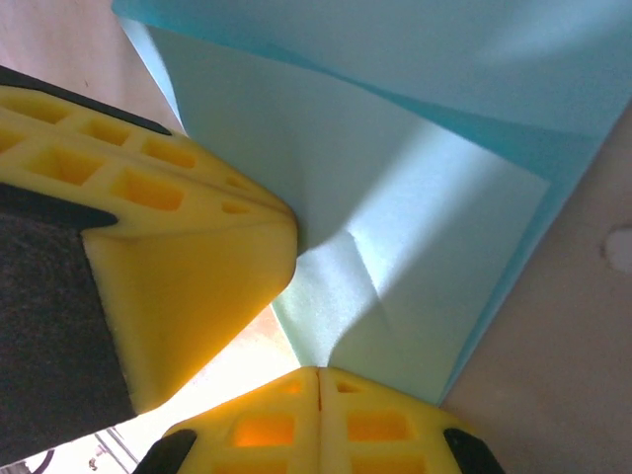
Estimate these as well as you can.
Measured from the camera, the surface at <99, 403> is 0.060 meters away.
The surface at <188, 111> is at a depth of 0.087 meters.
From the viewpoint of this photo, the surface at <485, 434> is 0.070 meters away.
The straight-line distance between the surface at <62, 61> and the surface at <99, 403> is 0.112 meters.
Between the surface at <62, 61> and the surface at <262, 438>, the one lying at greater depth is the surface at <62, 61>.
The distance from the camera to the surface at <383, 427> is 0.072 meters.
